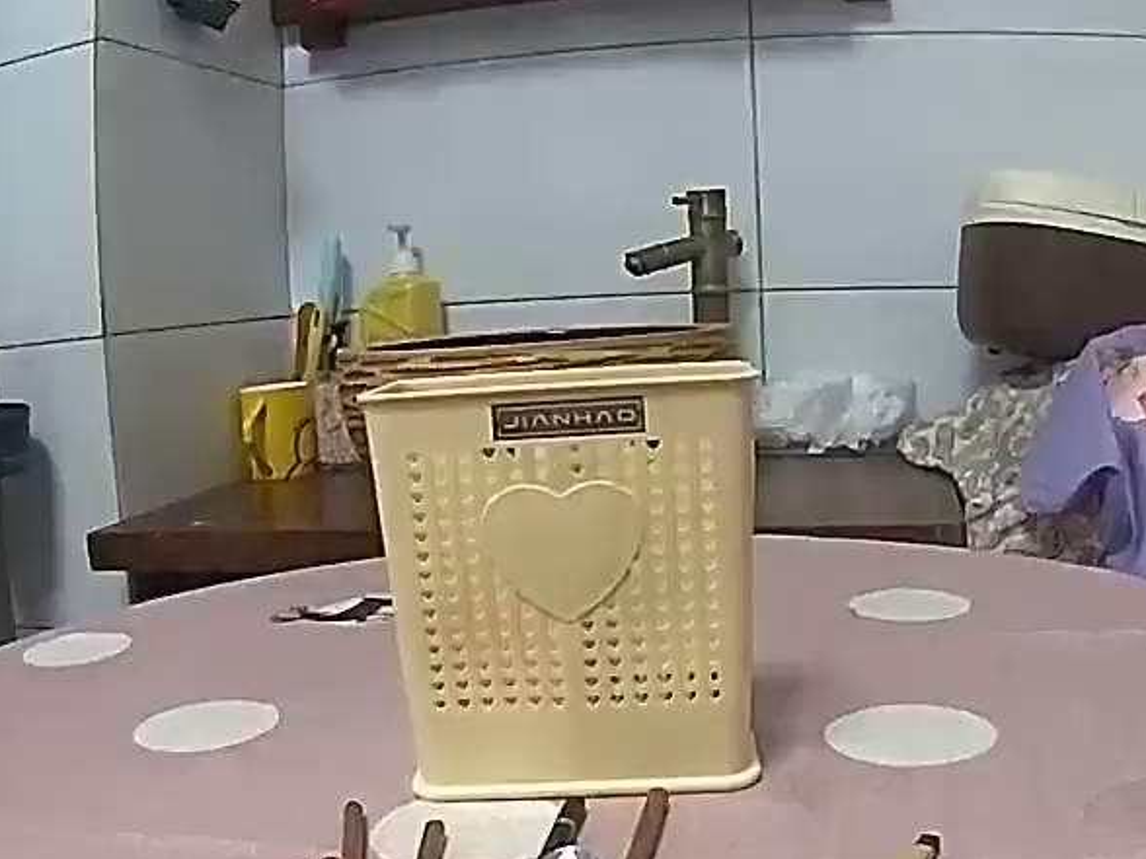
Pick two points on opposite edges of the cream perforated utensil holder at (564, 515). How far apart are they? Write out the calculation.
Actual span: about 13.1 cm
Opposite edges: (392, 588), (750, 573)
Span in pixels = sqrt((750 - 392)^2 + (588 - 573)^2) = 358 px
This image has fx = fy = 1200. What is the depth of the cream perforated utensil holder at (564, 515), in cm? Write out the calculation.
Distance from the camera = focal length * actual span / span in pixels = 1200 * 13.1 / 358 = 43.9 cm
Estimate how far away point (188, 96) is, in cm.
118.8
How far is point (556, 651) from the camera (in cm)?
43.6
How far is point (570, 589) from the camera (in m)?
0.429
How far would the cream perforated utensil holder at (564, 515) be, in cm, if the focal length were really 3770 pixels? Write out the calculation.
Distance from the camera = focal length * actual span / span in pixels = 3770 * 13.1 / 358 = 138.0 cm
